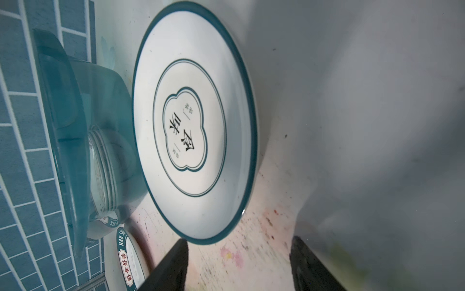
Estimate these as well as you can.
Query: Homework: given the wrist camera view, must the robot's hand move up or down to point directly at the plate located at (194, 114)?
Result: In the wrist camera frame, the gripper points at the plate located at (194, 114) by going up.
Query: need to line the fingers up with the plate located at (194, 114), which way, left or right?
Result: The plate located at (194, 114) is positioned to the gripper's left.
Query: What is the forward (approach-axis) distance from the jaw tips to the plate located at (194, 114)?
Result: The forward distance from the fingertips along the approach axis to the plate located at (194, 114) is 3.2 inches.
